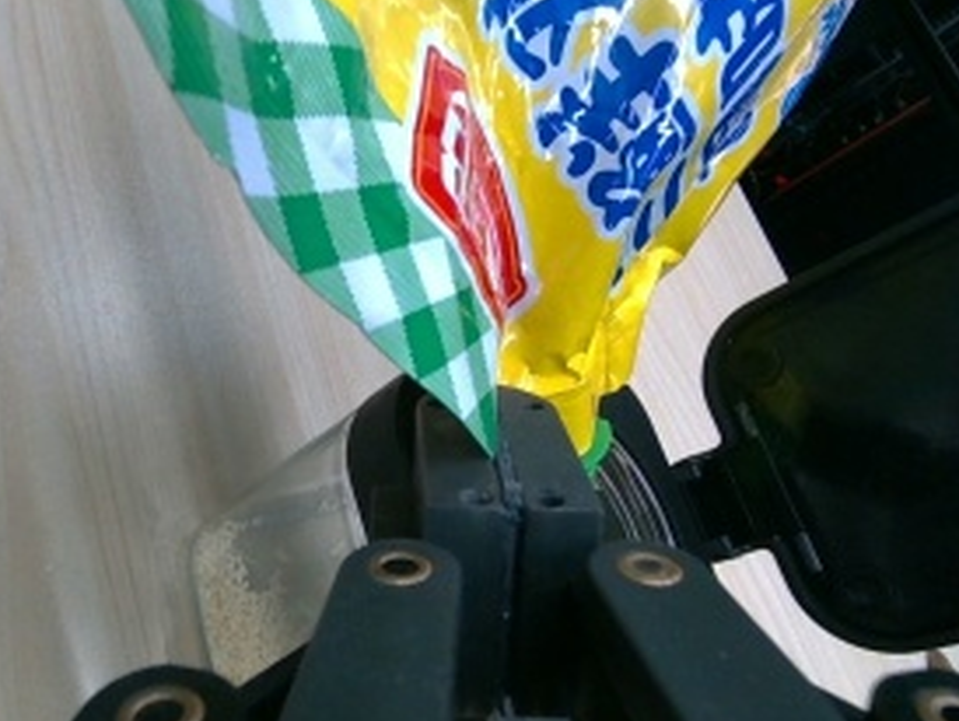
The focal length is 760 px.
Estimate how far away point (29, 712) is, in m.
0.140
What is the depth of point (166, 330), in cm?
19.6
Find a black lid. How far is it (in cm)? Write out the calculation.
Location: (929, 379)
Endpoints: (929, 215), (929, 642)
Apparent span = 642 - 215 = 427 px
Actual span ≈ 7.9 cm
Distance from the camera = focal length · actual span / apparent span = 760 · 7.9 / 427 = 14.1 cm
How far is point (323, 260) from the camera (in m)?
0.073
